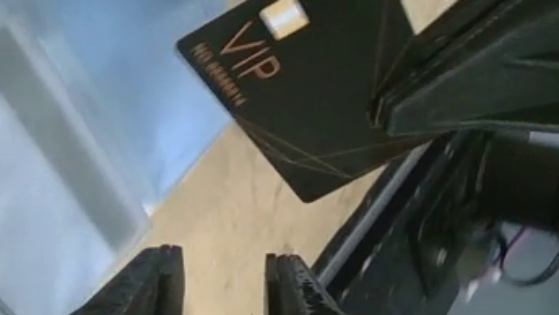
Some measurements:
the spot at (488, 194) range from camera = 478mm.
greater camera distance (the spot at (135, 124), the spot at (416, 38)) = The spot at (135, 124).
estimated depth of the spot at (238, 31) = 173mm.
